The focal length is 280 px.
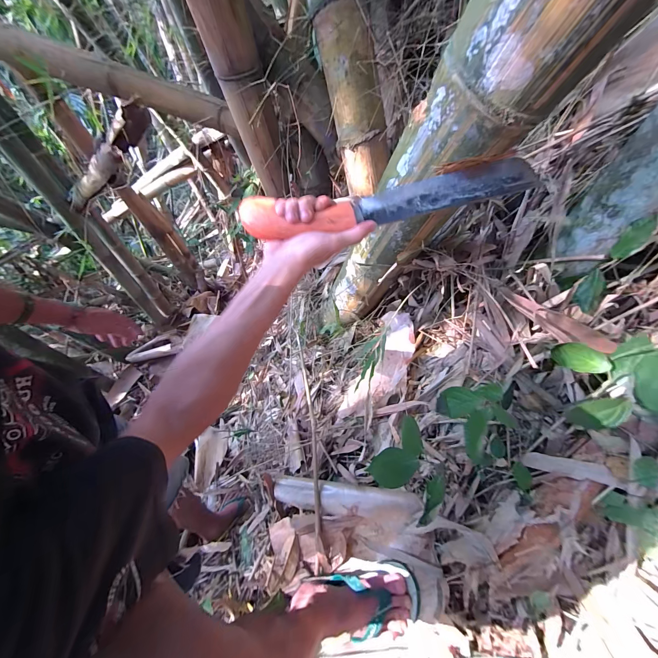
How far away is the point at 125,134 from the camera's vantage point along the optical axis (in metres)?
1.096

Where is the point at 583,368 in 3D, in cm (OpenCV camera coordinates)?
(36.1, 5.7, 40.3)

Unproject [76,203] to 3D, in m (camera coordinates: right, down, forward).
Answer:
(-1.401, -0.696, 1.574)

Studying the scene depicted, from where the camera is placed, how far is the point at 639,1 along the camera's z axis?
221 millimetres

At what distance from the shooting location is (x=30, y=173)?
170.7cm

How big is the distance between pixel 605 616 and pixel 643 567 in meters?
0.092

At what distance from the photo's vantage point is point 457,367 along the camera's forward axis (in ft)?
2.089

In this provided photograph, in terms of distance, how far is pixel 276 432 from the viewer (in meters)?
1.013

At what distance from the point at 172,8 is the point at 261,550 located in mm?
2321

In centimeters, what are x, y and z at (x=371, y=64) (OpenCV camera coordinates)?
(11.3, -70.5, 75.5)

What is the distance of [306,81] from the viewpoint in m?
0.894

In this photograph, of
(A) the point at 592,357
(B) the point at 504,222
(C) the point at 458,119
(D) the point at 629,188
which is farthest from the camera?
(B) the point at 504,222

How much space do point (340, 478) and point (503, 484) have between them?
0.372 m

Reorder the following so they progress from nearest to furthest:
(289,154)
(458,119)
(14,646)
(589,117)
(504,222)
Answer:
(14,646)
(458,119)
(589,117)
(504,222)
(289,154)

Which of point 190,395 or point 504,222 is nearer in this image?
point 190,395

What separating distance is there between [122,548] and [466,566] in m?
0.517

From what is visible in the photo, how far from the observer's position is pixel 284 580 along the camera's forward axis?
2.075 ft

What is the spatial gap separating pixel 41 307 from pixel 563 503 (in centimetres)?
92.4

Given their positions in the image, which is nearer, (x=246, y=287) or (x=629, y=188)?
(x=246, y=287)

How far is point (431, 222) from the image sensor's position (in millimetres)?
478

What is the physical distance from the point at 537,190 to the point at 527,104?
36.1cm

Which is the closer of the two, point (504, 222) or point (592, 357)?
point (592, 357)

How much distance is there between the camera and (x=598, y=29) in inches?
9.33
